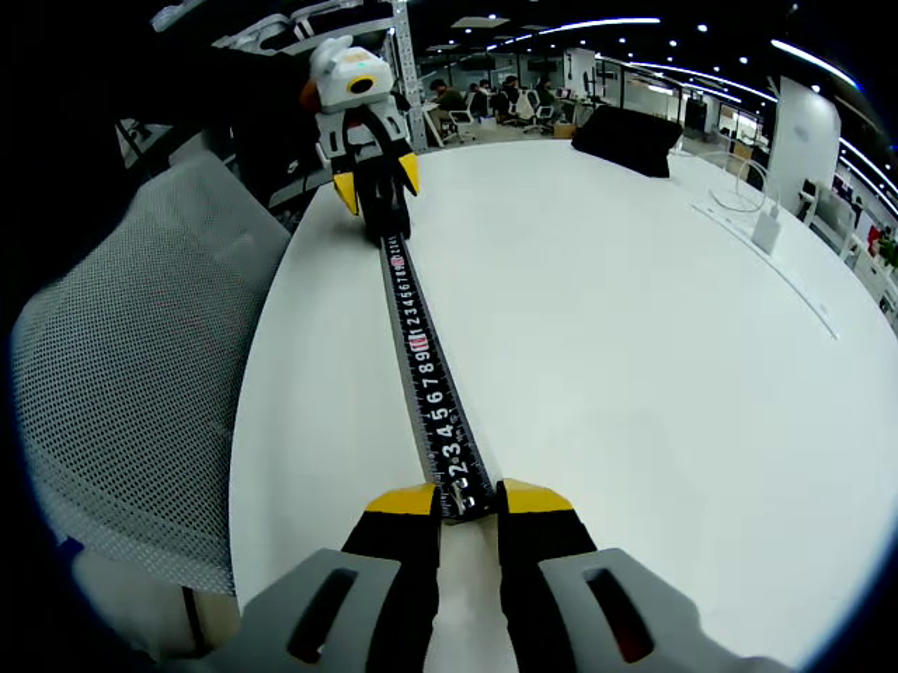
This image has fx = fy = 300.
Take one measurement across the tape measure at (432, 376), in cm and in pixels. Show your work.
True span: about 2.6 cm
Edge pixels: (404, 386), (448, 371)
Span in pixels = sqrt((448 - 404)^2 + (386 - 371)^2) = 46 px
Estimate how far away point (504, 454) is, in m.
0.136
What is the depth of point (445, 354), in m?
0.182
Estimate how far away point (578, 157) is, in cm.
47.3
